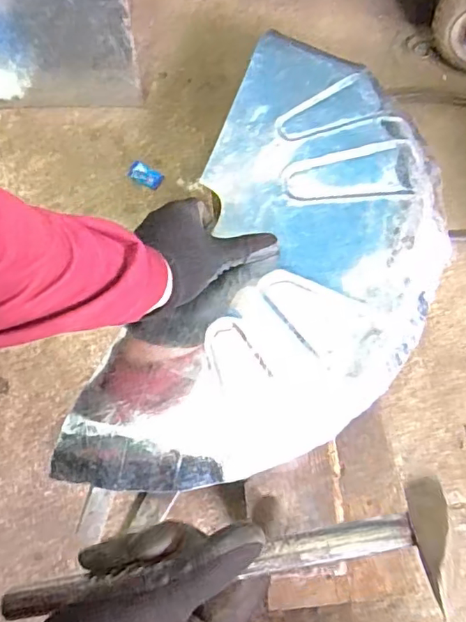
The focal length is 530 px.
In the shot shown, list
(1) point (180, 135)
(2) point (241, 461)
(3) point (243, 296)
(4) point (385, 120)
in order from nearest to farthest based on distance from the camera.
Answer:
(2) point (241, 461)
(3) point (243, 296)
(4) point (385, 120)
(1) point (180, 135)

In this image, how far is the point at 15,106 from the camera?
771mm

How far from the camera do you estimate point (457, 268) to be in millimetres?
660

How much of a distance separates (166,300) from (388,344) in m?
0.199

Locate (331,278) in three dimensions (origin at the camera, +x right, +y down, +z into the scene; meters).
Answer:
(0.091, -0.030, 0.501)

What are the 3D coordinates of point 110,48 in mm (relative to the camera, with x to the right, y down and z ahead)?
(-159, -340, 695)

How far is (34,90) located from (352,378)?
0.606 metres

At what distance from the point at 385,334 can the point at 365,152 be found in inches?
7.99

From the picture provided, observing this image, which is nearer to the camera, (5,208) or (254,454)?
(5,208)

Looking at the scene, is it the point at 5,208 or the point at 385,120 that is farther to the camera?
the point at 385,120

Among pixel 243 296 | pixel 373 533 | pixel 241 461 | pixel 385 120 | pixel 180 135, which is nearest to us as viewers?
pixel 373 533

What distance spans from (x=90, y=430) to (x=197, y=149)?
1.387 ft

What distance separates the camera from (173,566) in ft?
0.900

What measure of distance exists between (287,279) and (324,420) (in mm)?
137

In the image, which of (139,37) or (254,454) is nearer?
(254,454)

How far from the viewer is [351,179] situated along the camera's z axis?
1.812 feet

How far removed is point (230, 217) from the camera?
552 millimetres

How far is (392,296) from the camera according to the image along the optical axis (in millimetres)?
489

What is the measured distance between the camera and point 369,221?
0.523 meters

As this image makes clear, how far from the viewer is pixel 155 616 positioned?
263mm

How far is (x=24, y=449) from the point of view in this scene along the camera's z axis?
2.008ft

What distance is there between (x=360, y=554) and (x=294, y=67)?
520 mm

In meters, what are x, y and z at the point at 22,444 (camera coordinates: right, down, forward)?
(-0.243, 0.155, 0.614)
